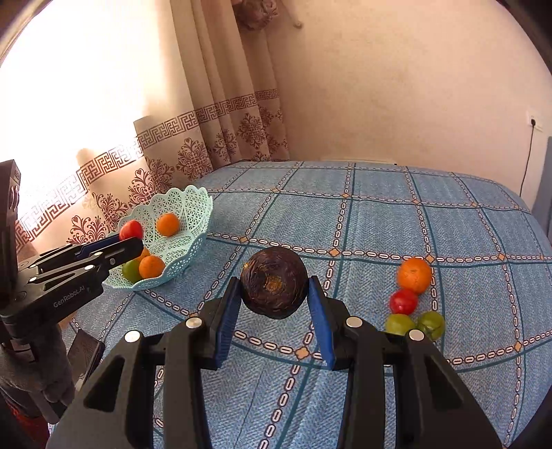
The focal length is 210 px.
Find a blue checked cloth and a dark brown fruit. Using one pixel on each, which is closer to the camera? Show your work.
Blue checked cloth: at (351, 219), depth: about 29.5 cm
Dark brown fruit: at (275, 279), depth: about 11.3 cm
Comparison: 11.3 < 29.5
Closer: dark brown fruit
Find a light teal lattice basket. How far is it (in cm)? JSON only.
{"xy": [190, 204], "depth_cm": 34.9}
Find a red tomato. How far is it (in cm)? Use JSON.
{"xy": [403, 301], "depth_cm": 16.2}
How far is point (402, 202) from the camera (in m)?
0.30
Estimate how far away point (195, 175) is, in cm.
57.2
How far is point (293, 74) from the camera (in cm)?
84.3
